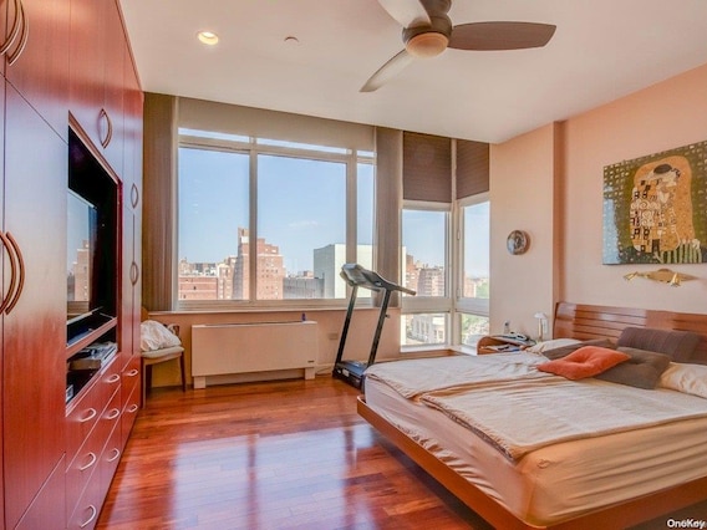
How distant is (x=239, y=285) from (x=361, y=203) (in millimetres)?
1855

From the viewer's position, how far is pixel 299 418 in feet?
11.0

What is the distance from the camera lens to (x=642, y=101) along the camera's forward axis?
3.44 meters

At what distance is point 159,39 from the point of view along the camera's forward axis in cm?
266

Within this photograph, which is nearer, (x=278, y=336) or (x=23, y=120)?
(x=23, y=120)

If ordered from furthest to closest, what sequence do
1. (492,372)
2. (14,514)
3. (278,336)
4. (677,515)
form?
(278,336) → (492,372) → (677,515) → (14,514)

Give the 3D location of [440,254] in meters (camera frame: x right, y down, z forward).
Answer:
(1.23, -0.15, 5.71)

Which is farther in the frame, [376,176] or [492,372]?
[376,176]

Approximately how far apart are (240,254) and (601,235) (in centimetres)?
368

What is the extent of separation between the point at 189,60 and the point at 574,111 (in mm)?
3453

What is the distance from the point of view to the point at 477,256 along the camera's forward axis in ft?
17.7

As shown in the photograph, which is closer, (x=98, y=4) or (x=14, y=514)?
(x=14, y=514)

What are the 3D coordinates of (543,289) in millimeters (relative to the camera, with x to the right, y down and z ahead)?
(1967, 253, 4200)

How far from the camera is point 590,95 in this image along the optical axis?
3.52 meters

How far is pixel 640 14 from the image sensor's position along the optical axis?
244cm

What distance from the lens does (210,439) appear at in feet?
9.52

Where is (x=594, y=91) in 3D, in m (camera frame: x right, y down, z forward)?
(2.04, -1.47, 3.45)

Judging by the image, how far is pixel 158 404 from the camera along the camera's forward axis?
11.8 feet

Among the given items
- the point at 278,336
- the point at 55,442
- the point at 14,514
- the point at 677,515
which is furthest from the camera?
the point at 278,336

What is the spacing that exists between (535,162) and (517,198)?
44 cm

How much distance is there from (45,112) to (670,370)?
11.8ft

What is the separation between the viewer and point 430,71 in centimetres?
308

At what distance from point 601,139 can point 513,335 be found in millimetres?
2081
